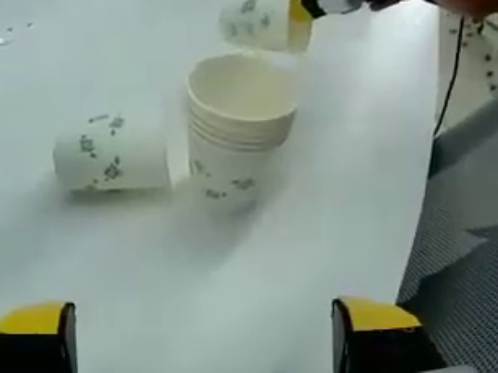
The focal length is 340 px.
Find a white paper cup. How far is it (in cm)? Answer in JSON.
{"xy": [111, 153], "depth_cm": 24.0}
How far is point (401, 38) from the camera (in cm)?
59.6
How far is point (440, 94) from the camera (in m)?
1.949
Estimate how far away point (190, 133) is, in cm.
22.9
